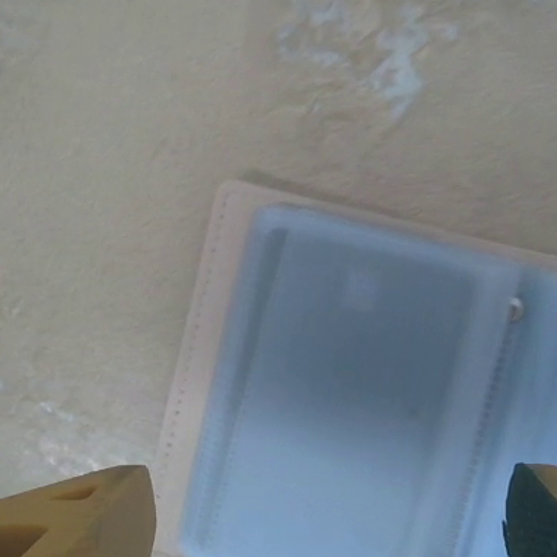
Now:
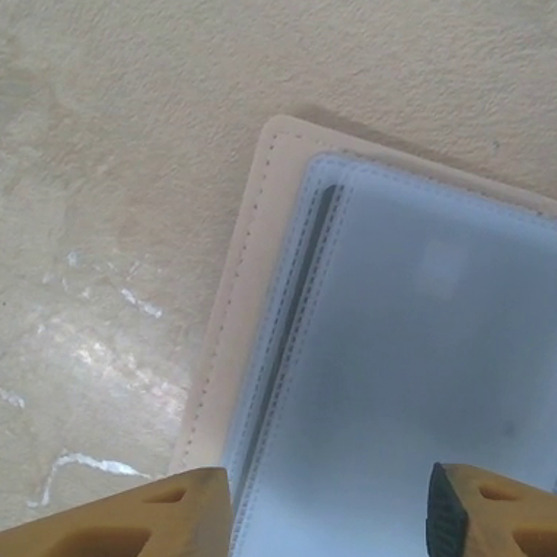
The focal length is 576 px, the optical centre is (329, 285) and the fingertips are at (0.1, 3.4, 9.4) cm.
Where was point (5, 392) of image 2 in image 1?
out of view
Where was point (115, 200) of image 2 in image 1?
[27, 333]
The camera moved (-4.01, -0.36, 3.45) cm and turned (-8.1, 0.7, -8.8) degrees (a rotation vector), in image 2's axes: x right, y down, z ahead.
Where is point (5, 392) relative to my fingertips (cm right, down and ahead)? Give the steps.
Match in image 1: out of view, so can't triangulate
Depth by eye ≈ 13.7 cm
Right of the camera = (x - centre x) * depth / focal length = (5 - 329) * 13.7 / 576 = -7.7 cm
Down from the camera = (y - centre y) * depth / focal length = (392 - 285) * 13.7 / 576 = 2.5 cm
From the fingertips = (right, down, depth) - fingertips = (-7.7, 2.5, 13.7) - (0.1, 3.4, 9.4) = (-7.8, -0.9, 4.3) cm
Between the fingers? no
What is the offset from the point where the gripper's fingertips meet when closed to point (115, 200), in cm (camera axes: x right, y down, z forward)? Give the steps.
Match in image 1: (27, 333)
Lens distortion: small
With the camera's turn undone = (27, 333) rotated by (8.1, -0.7, 8.8) degrees = (19, 204)
Shift in x = 19 - 115 = -96 px
Pixels from centre = 19 - 329 = -310 px
Depth = (focal length * move right - pixels from centre * move ahead) / shift = (576 * (-4.01) - (-310) * 3.45) / (-96) = (-2309.76 - (-1069.5)) / (-96) = -1240.26 / (-96) = 12.9 cm
Right of the camera = (x - centre x) * depth / focal length = (115 - 329) * 12.9 / 576 = -4.8 cm
Down from the camera = (y - centre y) * depth / focal length = (200 - 285) * 12.9 / 576 = -1.9 cm
From the fingertips = (right, down, depth) - fingertips = (-4.8, -1.9, 12.9) - (0.1, 3.4, 9.4) = (-4.9, -5.3, 3.5) cm
Between the fingers? no
